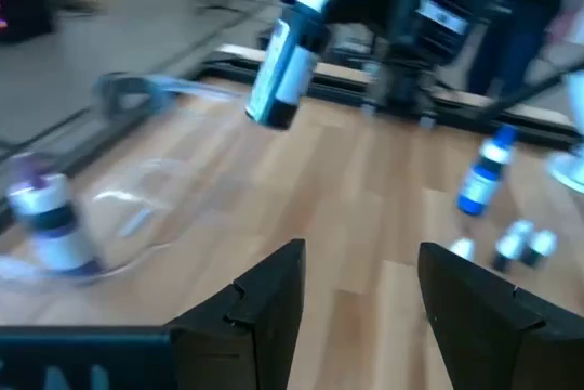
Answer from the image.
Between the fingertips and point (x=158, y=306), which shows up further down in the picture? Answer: Point (x=158, y=306).
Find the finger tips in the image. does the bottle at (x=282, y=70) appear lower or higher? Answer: Higher.
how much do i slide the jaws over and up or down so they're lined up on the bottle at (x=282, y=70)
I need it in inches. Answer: Left: 1.9 inches and up: 2.2 inches.
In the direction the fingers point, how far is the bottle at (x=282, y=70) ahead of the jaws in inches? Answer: 6.6 inches.
